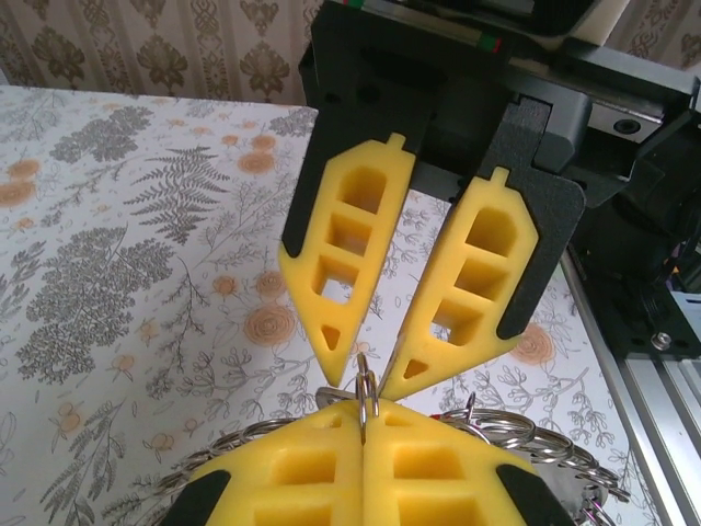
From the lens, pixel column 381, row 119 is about 10.5 centimetres away.
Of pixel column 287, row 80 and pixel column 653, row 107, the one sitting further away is pixel column 287, row 80.
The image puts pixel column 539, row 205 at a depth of 10.0 centimetres.
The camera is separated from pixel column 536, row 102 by 10.0 centimetres.
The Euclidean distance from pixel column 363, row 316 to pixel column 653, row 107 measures 8.9 centimetres.
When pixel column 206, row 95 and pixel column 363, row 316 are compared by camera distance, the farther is pixel column 206, row 95.
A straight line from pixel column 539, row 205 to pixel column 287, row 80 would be 57.1 centimetres long.
